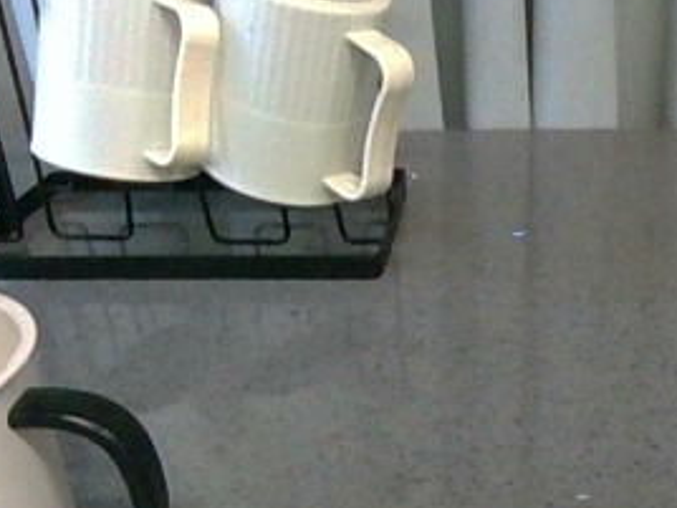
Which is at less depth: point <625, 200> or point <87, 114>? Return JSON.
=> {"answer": "point <87, 114>"}
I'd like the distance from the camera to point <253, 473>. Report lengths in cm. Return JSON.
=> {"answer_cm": 38.1}
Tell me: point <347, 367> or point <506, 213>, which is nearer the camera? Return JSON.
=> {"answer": "point <347, 367>"}
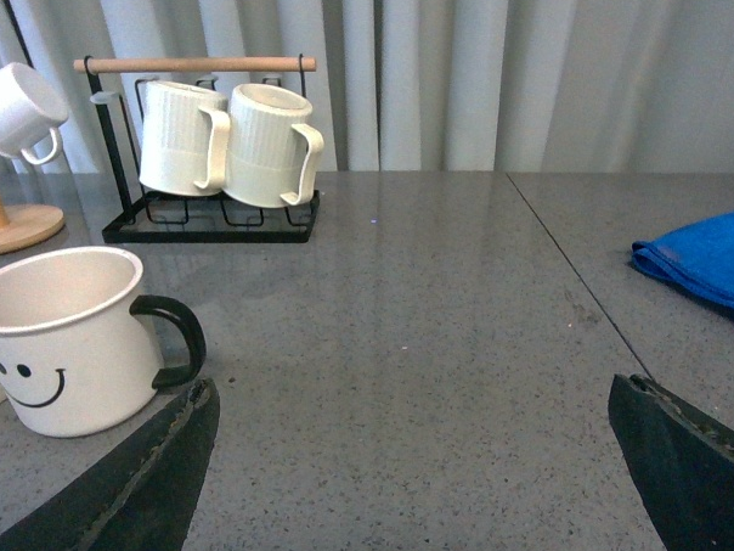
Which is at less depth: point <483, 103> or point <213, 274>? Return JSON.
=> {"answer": "point <213, 274>"}
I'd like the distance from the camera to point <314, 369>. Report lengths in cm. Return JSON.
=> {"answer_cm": 34.4}
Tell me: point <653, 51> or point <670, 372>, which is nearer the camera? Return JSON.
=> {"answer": "point <670, 372>"}
